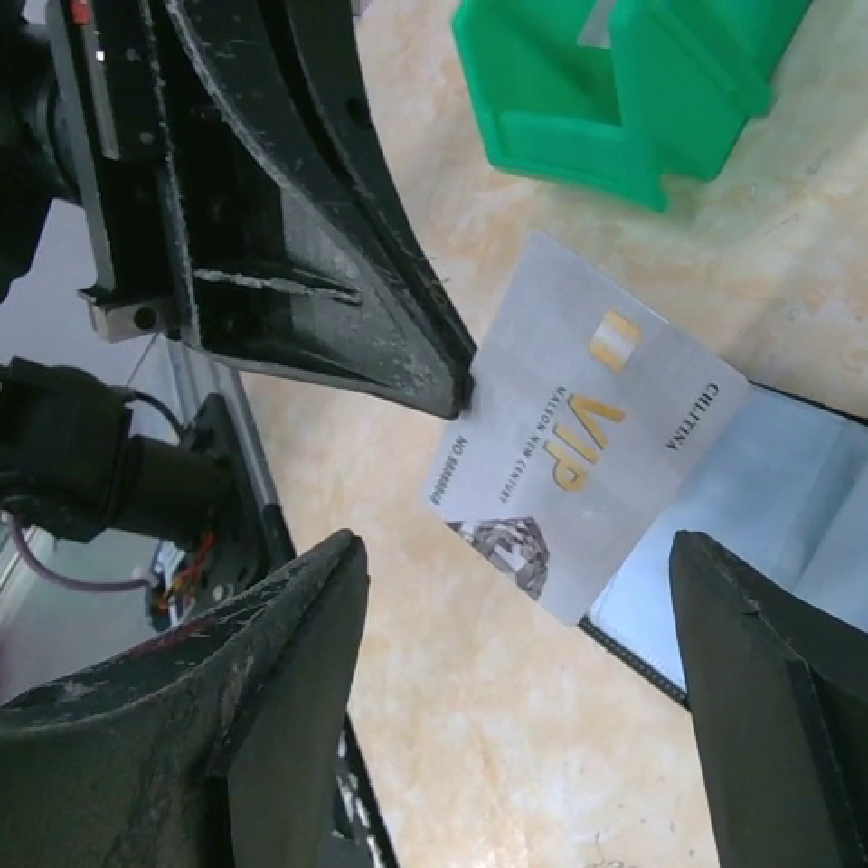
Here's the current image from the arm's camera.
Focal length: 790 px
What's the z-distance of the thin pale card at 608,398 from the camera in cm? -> 16.0
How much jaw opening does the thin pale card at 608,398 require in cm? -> 5.3
